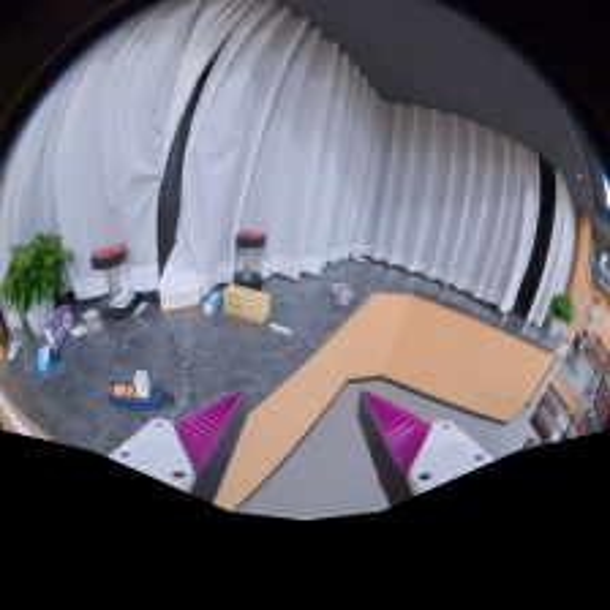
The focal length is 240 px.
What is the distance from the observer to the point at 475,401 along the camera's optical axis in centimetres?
156.5

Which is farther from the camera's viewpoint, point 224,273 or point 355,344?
point 355,344

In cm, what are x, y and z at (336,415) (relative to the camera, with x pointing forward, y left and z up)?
(154.9, -21.9, -78.5)

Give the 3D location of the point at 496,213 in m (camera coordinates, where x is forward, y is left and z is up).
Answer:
(1.341, -1.564, 0.737)

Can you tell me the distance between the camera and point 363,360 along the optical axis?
1842 mm

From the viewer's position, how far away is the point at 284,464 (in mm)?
1152

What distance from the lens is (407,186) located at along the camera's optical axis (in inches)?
65.12

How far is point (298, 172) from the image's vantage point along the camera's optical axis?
106.1 cm

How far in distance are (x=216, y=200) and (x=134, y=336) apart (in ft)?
1.920

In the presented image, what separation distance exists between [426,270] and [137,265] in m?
2.066

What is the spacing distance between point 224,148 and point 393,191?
152.4cm

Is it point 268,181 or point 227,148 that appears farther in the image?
point 268,181

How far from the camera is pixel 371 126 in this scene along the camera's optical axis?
4.592 feet

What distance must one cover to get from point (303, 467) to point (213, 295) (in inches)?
42.27

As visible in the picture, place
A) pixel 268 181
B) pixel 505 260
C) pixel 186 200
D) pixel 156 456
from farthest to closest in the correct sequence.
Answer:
pixel 505 260
pixel 268 181
pixel 186 200
pixel 156 456

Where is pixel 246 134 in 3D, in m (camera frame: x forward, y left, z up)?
(0.739, 0.231, 0.665)

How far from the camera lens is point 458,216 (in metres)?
1.543

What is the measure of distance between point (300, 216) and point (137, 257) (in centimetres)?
81.0

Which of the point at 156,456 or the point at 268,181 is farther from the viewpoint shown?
the point at 268,181

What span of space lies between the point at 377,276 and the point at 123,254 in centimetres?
158.1

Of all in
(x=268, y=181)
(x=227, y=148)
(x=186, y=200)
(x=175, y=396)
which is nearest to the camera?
(x=175, y=396)

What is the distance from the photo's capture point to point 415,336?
169.5cm

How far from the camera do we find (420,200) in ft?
5.449
